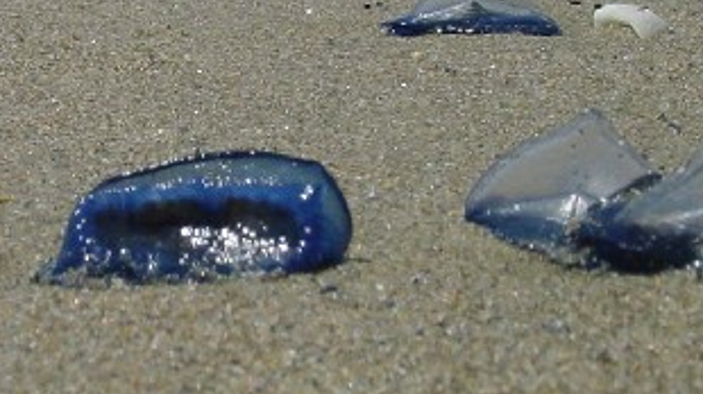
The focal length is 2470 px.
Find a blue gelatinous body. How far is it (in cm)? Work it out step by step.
Pixel: (207, 220)
Edge pixels: (62, 238), (348, 207)
Size in pixels = √((348 - 62)² + (238 - 207)²) = 288 px
Actual size ≈ 5.3 cm
Distance = focal length · actual size / size in pixels = 2470 · 5.3 / 288 = 45.5 cm
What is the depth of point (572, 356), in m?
0.419
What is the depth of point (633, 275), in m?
0.451
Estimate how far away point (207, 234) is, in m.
0.454
